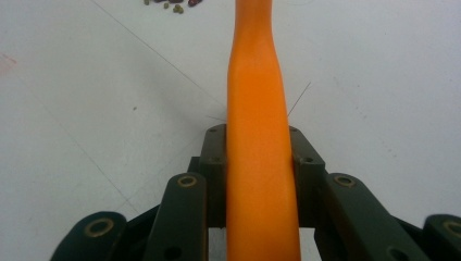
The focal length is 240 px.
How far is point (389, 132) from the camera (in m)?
0.181
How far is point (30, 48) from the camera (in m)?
0.195
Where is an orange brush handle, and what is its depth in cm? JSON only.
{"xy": [263, 231], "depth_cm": 7.0}
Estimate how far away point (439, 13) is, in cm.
24.9
